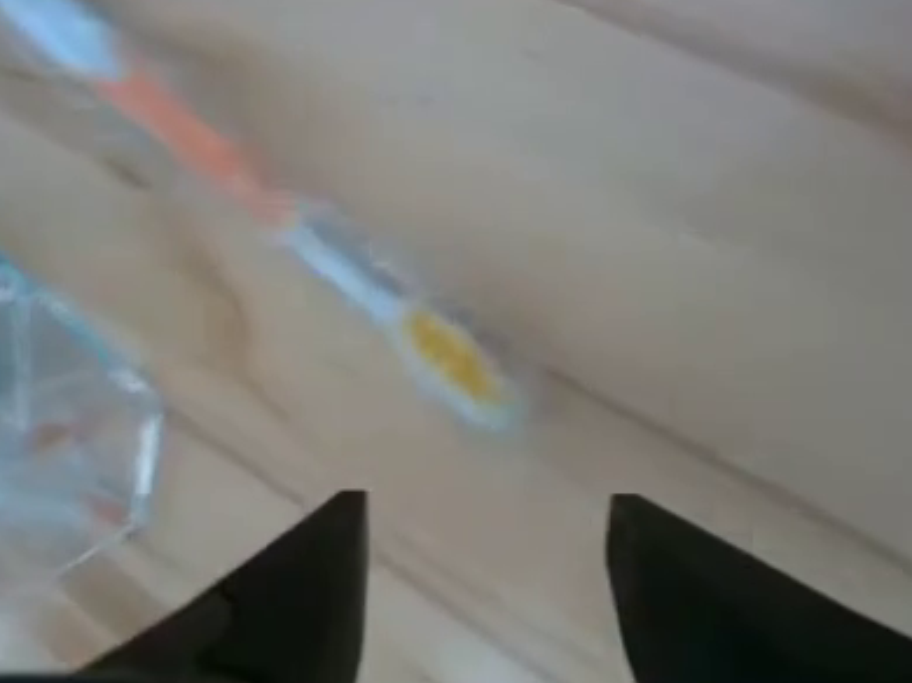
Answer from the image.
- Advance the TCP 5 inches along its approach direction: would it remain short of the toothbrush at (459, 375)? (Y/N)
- N
